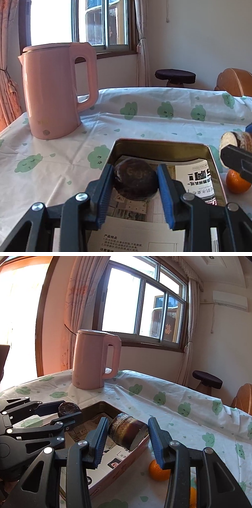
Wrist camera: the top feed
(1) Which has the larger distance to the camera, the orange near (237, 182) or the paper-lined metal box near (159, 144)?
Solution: The paper-lined metal box
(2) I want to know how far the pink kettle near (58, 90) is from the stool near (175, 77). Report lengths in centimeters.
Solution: 185.6 cm
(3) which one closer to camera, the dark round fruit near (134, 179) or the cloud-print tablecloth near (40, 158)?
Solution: The dark round fruit
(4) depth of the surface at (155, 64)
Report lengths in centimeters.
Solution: 238.8 cm
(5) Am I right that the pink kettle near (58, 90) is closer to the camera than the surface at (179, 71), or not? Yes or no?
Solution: Yes
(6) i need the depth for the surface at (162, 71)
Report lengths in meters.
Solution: 2.077 m
